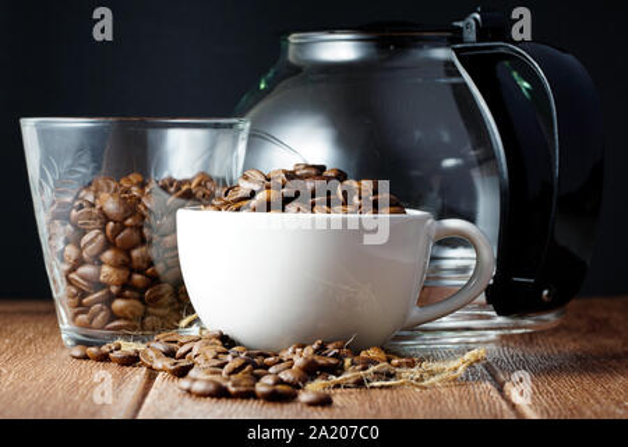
How much distance separates the camera from the white ceramic cup near (317, 274) (cm)? No need to be exact.
Roughly 46 cm

Depth estimate for the coffee bean near (275, 393), please. Report lengths in cm. No need to be exact.
Roughly 42 cm

Estimate the distance between the camera and the clear drinking glass near (122, 215). Report lengths in cm. No need to be exact.
Roughly 49 cm

What's the camera's distance to the glass coffee pot near (451, 151) (cm)? No need to be exact.
Roughly 51 cm

Of the spot at pixel (468, 186) and the spot at pixel (526, 9), which one is farther from the camera?
The spot at pixel (526, 9)

Estimate how far from the lens the spot at pixel (9, 90) is. Report lengths in cm. No need to be exact.
Roughly 67 cm

